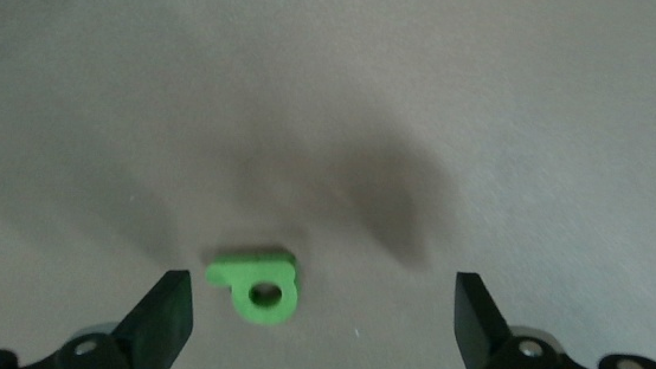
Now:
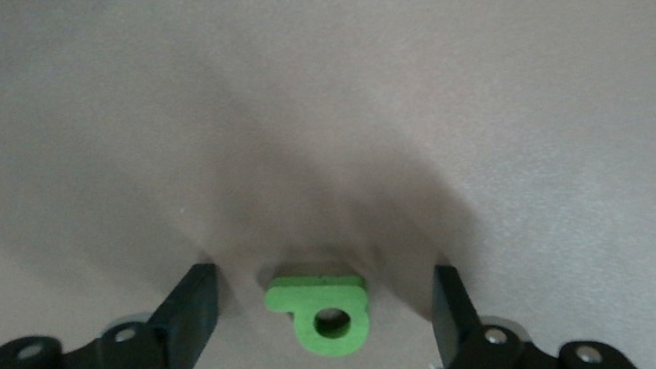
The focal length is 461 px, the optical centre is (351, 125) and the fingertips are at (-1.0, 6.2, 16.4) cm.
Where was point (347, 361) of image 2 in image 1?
[280, 329]
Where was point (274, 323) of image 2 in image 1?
[216, 296]
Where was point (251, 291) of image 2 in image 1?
[195, 268]
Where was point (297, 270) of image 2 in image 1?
[236, 248]
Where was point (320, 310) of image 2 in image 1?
[254, 284]
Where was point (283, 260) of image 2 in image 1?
[223, 240]
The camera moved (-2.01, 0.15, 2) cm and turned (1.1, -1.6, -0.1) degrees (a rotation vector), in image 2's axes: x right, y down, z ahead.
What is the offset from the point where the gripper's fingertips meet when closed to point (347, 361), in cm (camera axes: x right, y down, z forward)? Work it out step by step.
Match in image 1: (280, 329)
Lens distortion: small
With the camera's turn undone = (280, 329) rotated by (-1.1, 1.6, 0.1) degrees = (292, 339)
Disparity in x = 292 - 347 = -55 px
Pixels from centre = 292 - 351 = -59 px
Depth = (focal length × move right - pixels from centre × move ahead) / disparity = (461 × (-2.01) - (-59) × 2) / (-55) = (-926.61 - (-118)) / (-55) = -808.61 / (-55) = 14.7 cm
Right of the camera = (x - centre x) × depth / focal length = (347 - 351) × 14.7 / 461 = -0.1 cm
Down from the camera = (y - centre y) × depth / focal length = (361 - 125) × 14.7 / 461 = 7.5 cm
From the fingertips = (right, down, depth) - fingertips = (-0.1, 7.5, 14.7) - (-1.0, 6.2, 16.4) = (0.9, 1.3, -1.7) cm
Would closing now pinch that exact spot? maybe
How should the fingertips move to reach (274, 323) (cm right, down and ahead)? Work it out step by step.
Match in image 1: (216, 296)
Lens distortion: small
With the camera's turn undone = (216, 296) rotated by (-1.1, 1.6, 0.1) degrees = (229, 305)
Disparity in x = 229 - 274 = -45 px
Pixels from centre = 229 - 351 = -122 px
Depth = (focal length × move right - pixels from centre × move ahead) / disparity = (461 × (-2.01) - (-122) × 2) / (-45) = (-926.61 - (-244)) / (-45) = -682.61 / (-45) = 15.2 cm
Right of the camera = (x - centre x) × depth / focal length = (274 - 351) × 15.2 / 461 = -2.5 cm
Down from the camera = (y - centre y) × depth / focal length = (323 - 125) × 15.2 / 461 = 6.5 cm
From the fingertips = (right, down, depth) - fingertips = (-2.5, 6.5, 15.2) - (-1.0, 6.2, 16.4) = (-1.5, 0.3, -1.2) cm
Would closing now pinch that exact spot? yes
